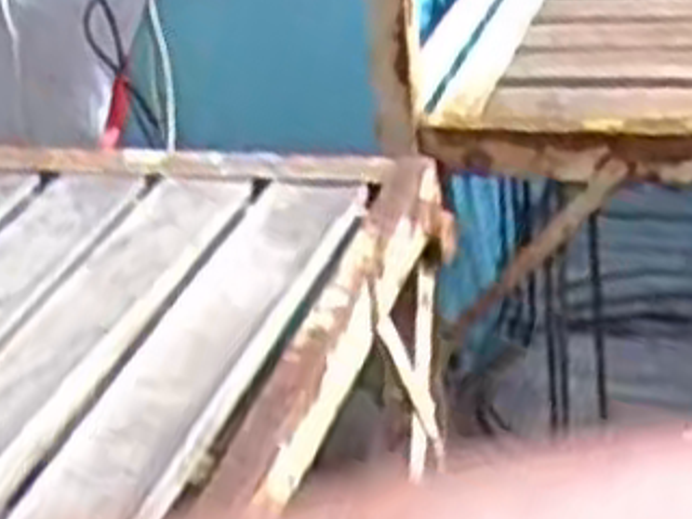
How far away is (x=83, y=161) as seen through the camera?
0.946 meters

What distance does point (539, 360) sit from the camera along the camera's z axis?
141.4 cm

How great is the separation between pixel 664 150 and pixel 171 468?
0.497 m

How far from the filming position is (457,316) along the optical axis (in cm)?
137.9

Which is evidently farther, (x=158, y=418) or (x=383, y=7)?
(x=383, y=7)

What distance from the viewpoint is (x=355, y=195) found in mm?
890

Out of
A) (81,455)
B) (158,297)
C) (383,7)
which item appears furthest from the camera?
(383,7)

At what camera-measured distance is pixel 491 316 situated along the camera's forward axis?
1395mm

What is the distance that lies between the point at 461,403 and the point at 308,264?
655mm

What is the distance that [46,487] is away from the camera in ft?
2.193

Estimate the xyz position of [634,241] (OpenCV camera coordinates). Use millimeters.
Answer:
(306, -20, 1638)

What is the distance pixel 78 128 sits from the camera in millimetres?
1427

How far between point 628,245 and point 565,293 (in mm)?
272

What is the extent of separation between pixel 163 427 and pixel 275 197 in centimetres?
23.9

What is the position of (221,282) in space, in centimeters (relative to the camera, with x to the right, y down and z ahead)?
(-6.6, 1.2, 80.0)

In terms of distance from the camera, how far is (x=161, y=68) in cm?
137.5

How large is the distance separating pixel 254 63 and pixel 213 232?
0.507 metres

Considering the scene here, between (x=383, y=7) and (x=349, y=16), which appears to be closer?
(x=383, y=7)

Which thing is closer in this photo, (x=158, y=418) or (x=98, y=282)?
(x=158, y=418)

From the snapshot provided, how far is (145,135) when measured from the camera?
1412 mm

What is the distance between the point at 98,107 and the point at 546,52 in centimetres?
44.8

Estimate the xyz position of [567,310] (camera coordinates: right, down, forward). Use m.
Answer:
(0.200, 0.046, 1.399)

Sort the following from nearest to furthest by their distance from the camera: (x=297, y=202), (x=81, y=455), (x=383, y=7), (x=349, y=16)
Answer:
(x=81, y=455) < (x=297, y=202) < (x=383, y=7) < (x=349, y=16)
